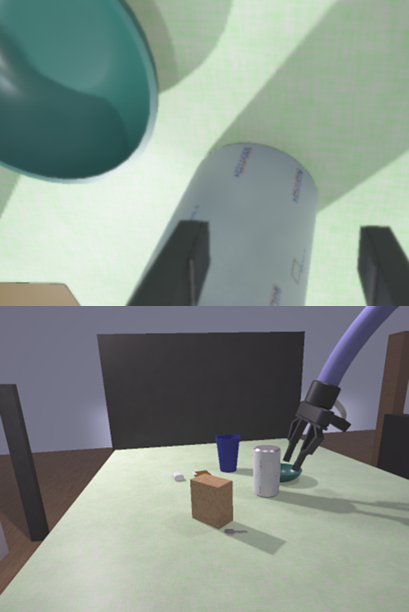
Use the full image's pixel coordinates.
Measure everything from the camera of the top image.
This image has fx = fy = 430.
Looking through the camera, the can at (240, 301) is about 13.8 cm away.
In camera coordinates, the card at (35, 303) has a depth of 36.1 cm.
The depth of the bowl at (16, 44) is 21.1 cm.
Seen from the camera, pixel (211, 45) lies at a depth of 18.4 cm.
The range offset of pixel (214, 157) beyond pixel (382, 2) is 5.5 cm.
